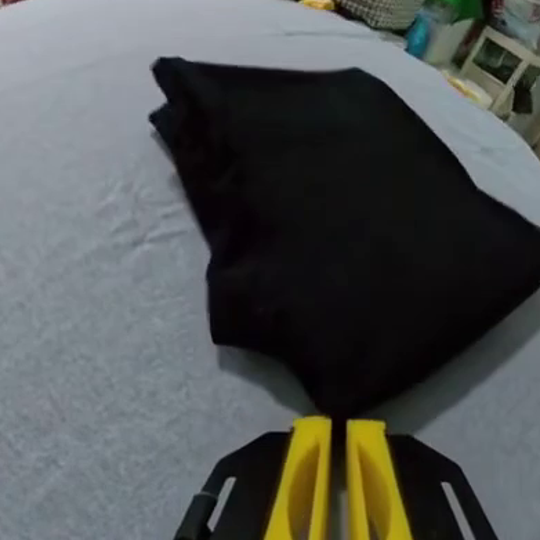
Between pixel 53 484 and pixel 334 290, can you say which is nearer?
pixel 53 484

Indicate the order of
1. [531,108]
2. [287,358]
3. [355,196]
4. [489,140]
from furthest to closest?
[531,108] > [489,140] > [355,196] > [287,358]

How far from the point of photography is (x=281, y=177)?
240 mm

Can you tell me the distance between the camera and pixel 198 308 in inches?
7.79

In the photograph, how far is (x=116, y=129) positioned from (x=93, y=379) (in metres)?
0.214

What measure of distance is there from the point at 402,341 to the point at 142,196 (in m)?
0.179

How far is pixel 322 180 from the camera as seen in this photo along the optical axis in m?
0.244

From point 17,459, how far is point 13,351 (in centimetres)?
5.4

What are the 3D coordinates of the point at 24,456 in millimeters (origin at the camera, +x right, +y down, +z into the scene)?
(-109, 67, 138)

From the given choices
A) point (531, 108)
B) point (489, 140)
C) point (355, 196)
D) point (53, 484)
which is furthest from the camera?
point (531, 108)

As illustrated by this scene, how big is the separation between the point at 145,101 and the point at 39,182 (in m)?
0.127

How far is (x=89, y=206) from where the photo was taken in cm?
24.1

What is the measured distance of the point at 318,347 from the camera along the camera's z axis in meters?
0.173

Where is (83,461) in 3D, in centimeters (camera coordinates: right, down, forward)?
(-8.1, 7.1, 14.0)

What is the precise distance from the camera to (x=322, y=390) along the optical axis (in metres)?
0.166

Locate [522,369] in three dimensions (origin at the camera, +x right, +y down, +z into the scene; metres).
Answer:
(0.158, 0.052, 0.208)

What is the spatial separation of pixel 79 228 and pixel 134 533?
0.172 m

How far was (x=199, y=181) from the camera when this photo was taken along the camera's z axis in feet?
0.807

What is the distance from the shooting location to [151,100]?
0.341 m

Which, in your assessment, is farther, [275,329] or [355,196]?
[355,196]

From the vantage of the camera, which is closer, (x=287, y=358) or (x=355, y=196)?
(x=287, y=358)

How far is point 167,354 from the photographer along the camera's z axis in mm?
179

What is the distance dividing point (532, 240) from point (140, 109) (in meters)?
0.320
